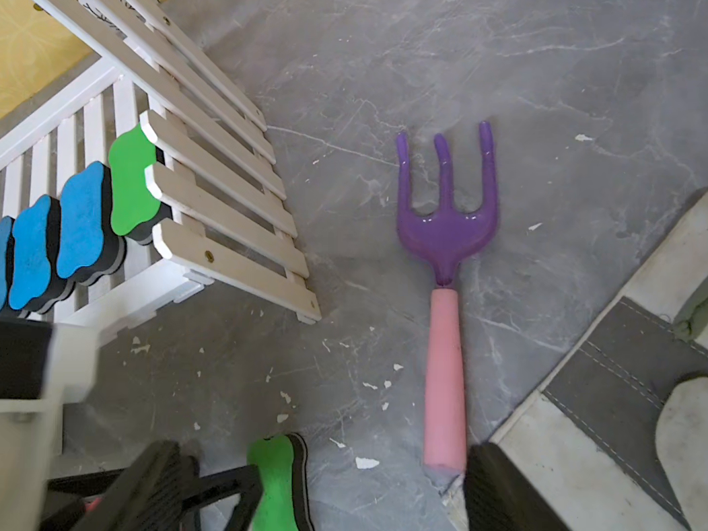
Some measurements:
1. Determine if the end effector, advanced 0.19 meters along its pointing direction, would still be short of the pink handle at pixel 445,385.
No
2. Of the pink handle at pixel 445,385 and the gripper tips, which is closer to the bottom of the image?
The gripper tips
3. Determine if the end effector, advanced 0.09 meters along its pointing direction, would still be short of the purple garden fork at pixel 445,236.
Yes
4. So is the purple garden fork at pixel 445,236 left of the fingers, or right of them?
Right
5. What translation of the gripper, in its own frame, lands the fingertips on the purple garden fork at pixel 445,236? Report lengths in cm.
Right 9.2 centimeters; down 7.4 centimeters; forward 21.9 centimeters
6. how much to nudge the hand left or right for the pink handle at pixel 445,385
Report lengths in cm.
Right 8.0 centimeters
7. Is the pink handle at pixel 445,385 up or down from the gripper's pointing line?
Down
